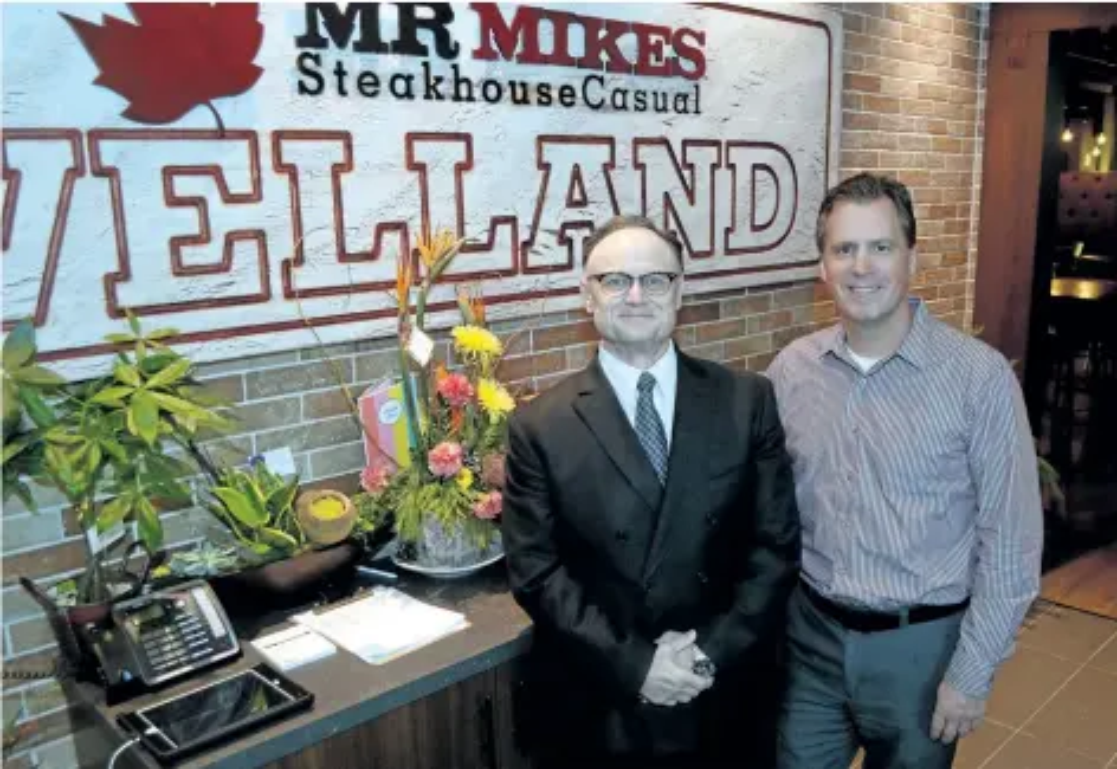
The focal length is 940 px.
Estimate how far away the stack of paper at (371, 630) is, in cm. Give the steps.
Opposite edges: (294, 617), (469, 623)
True size ≈ 36.3 cm
Apparent size = sqrt((469 - 294)^2 + (623 - 617)^2) = 175 px
Distance = focal length * true size / apparent size = 940 * 36.3 / 175 = 195.0 cm
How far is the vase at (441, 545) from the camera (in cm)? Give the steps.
Opposite edges: (398, 543), (504, 553)
True size ≈ 24.7 cm
Apparent size = sqrt((504 - 398)^2 + (553 - 543)^2) = 106 px
Distance = focal length * true size / apparent size = 940 * 24.7 / 106 = 219.0 cm
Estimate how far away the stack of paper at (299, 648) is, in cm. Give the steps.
Opposite edges: (251, 643), (336, 651)
True size ≈ 17.0 cm
Apparent size = sqrt((336 - 251)^2 + (651 - 643)^2) = 85 px
Distance = focal length * true size / apparent size = 940 * 17.0 / 85 = 188.0 cm
